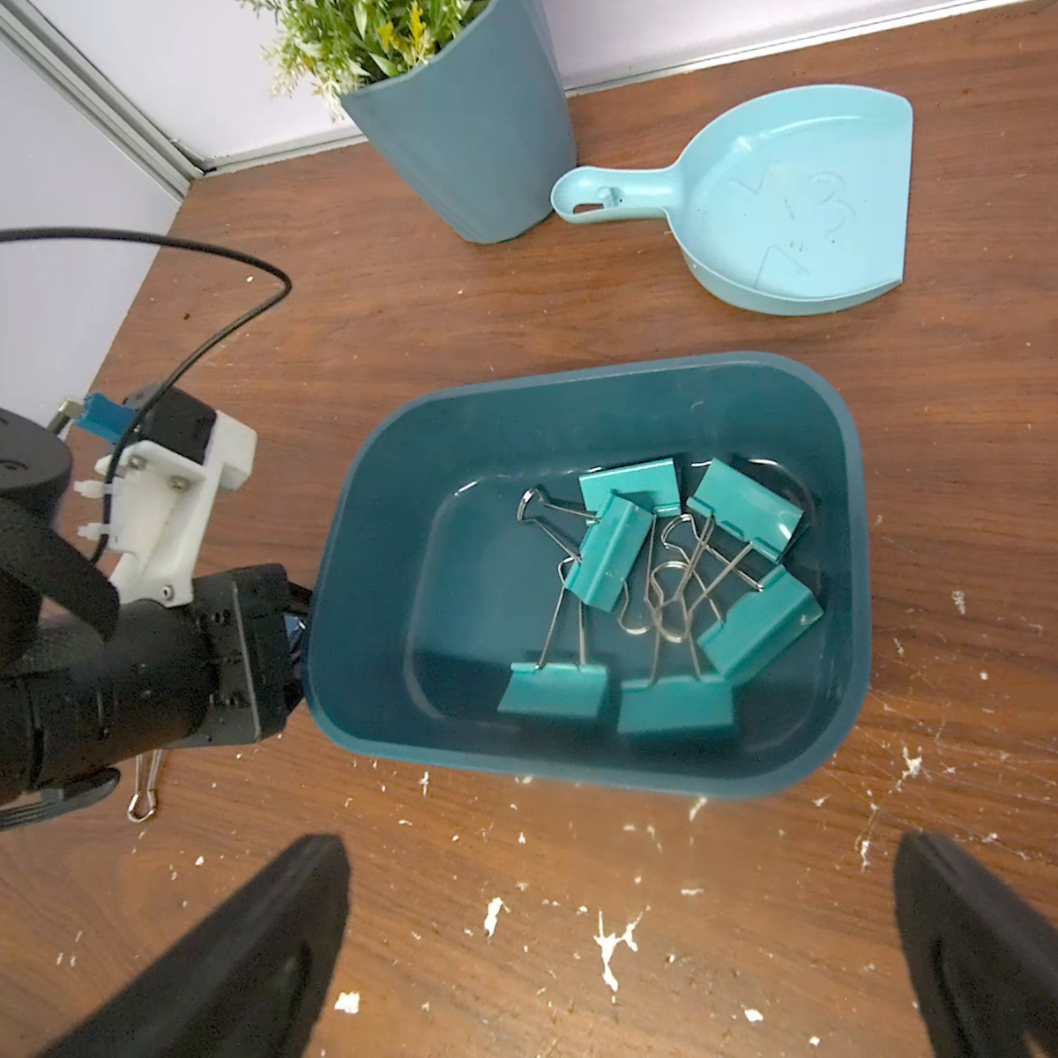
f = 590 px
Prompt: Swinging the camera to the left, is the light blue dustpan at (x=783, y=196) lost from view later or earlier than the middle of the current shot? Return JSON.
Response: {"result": "earlier"}

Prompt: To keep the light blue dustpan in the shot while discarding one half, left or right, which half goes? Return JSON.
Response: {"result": "left"}

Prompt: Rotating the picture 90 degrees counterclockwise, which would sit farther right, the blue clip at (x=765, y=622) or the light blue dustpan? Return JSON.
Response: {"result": "the blue clip"}

